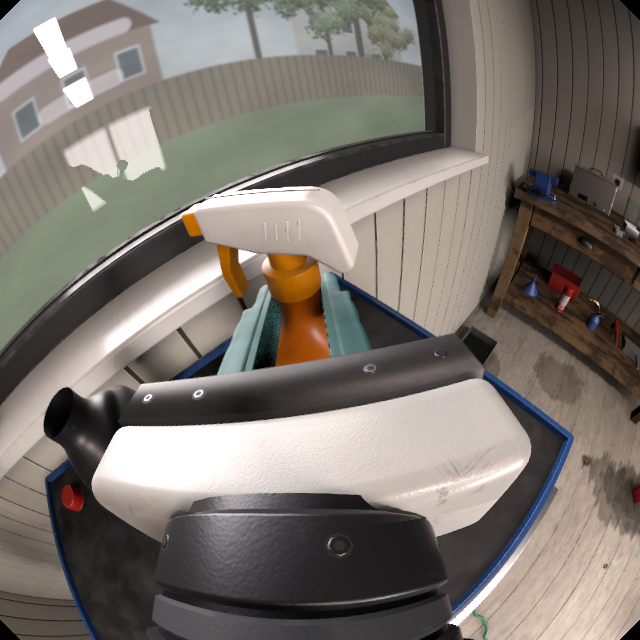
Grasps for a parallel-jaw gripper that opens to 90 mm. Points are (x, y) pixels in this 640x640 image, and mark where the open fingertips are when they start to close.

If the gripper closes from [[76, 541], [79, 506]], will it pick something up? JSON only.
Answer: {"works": false, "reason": "finger_hits_object"}

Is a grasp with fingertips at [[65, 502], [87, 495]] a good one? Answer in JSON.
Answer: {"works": true}

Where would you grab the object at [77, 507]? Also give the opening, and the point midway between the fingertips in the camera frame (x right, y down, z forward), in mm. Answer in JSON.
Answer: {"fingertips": [[73, 516], [77, 482]], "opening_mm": 60, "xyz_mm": [-377, 276, 211]}

